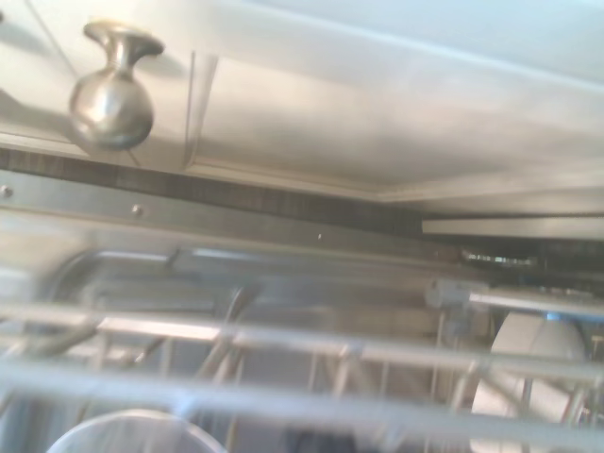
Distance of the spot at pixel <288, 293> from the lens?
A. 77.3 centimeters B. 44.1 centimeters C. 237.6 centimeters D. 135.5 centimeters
B
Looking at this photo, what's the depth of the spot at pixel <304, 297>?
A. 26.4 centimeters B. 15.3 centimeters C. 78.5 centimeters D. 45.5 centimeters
D
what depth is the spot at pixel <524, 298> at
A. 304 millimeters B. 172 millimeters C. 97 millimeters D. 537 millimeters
A
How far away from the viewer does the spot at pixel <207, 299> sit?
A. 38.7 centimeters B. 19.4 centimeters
A
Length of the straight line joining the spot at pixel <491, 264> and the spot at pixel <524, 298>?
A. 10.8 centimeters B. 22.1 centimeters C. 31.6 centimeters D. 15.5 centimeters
C
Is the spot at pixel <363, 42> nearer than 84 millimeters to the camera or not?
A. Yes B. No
B
